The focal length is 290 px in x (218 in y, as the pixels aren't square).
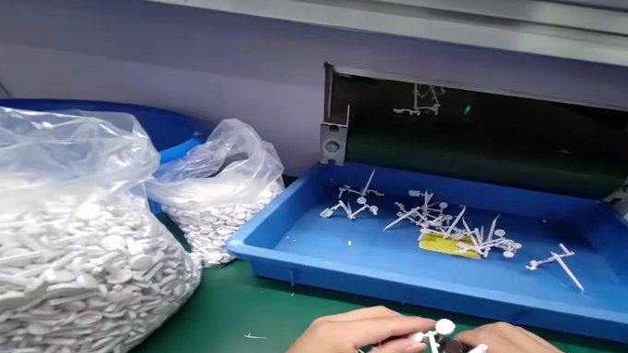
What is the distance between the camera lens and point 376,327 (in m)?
0.18

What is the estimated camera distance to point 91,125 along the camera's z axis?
26.3 cm

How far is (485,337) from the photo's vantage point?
180 millimetres

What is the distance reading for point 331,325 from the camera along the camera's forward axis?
0.623 ft

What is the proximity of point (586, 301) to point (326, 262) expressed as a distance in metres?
0.36

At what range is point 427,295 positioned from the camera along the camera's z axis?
0.28m

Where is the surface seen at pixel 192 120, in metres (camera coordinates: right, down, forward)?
(-0.212, -0.124, 0.635)

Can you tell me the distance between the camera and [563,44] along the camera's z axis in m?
0.25

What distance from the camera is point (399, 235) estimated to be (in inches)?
18.08

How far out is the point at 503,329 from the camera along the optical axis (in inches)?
7.28

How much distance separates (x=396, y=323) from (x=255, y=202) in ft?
0.96

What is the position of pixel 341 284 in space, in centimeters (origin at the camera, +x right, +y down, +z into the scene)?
(3.0, 17.0, 33.0)

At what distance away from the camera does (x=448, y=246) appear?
1.386 feet

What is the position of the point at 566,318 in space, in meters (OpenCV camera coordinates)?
(0.279, 0.203, 0.246)
